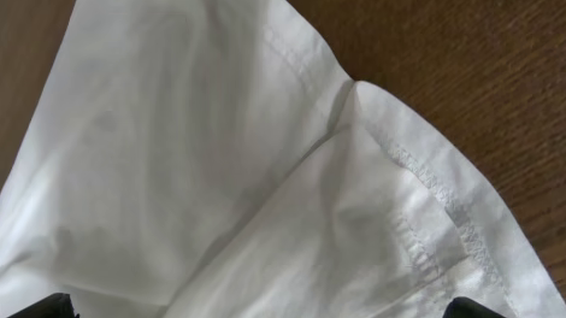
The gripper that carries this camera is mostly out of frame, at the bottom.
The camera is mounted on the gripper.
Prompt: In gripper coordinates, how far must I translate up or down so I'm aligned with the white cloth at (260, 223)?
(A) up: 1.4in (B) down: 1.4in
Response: B

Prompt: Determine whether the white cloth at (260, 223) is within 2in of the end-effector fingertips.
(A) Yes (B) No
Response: B

